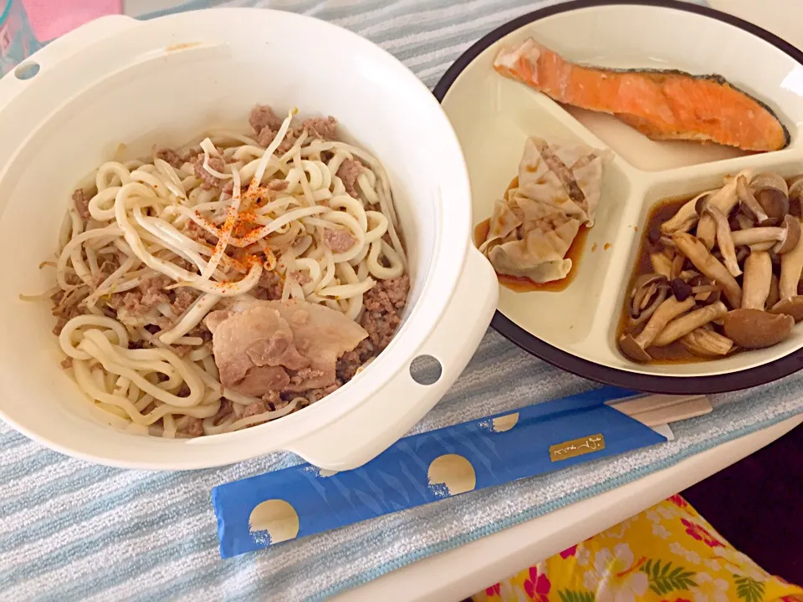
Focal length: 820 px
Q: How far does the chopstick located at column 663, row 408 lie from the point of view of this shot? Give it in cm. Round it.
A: 33 centimeters.
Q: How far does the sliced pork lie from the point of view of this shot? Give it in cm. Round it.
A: 30 centimeters.
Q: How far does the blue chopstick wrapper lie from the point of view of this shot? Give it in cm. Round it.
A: 32 centimeters.
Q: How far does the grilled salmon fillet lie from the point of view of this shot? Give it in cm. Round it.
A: 41 centimeters.
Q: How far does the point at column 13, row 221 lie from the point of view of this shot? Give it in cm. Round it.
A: 30 centimeters.
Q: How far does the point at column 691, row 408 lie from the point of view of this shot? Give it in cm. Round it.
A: 33 centimeters.
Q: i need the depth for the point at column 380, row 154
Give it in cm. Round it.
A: 34 centimeters.
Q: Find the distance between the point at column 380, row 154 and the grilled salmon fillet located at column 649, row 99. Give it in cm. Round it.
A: 15 centimeters.
